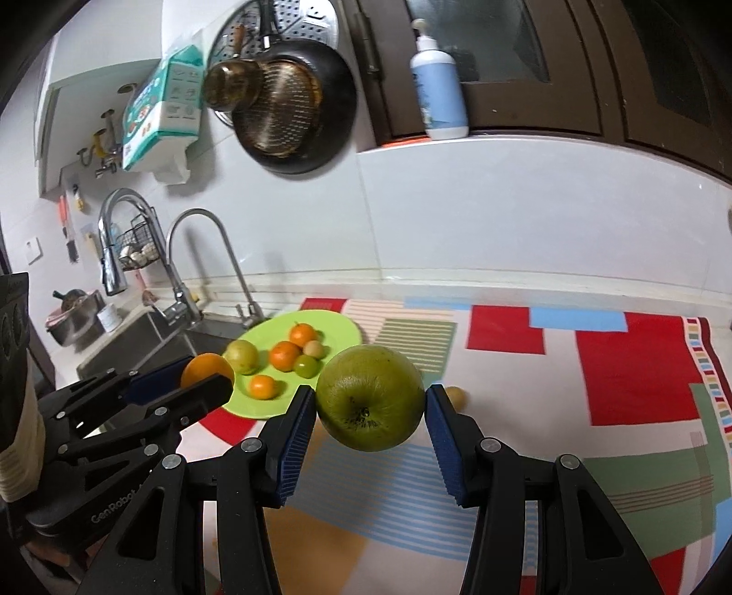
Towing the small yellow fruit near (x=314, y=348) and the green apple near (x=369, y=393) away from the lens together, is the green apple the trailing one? yes
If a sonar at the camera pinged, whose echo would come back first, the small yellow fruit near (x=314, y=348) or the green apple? the green apple
